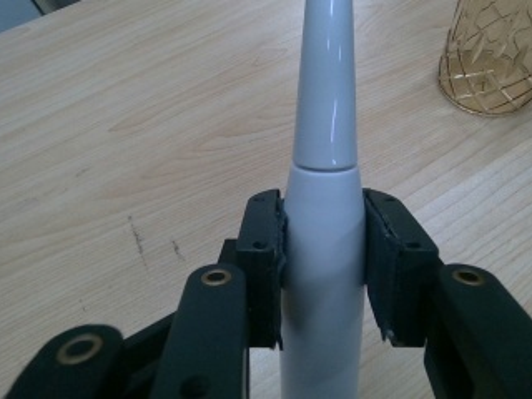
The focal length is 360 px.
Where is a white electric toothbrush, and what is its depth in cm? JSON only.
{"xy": [326, 190], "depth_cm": 8.4}
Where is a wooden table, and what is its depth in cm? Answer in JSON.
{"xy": [83, 150], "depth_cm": 27.0}
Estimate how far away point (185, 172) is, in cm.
25.4
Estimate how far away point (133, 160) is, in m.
0.26
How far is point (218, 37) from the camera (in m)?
0.32
